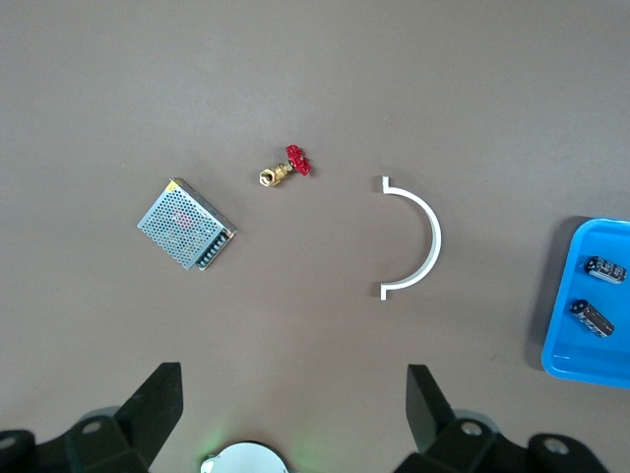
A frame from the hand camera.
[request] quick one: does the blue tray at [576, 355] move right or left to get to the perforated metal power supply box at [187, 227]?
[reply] Left
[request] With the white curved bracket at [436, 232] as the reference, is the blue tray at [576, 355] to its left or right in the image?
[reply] Right
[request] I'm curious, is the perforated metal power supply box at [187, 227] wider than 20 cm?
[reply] No
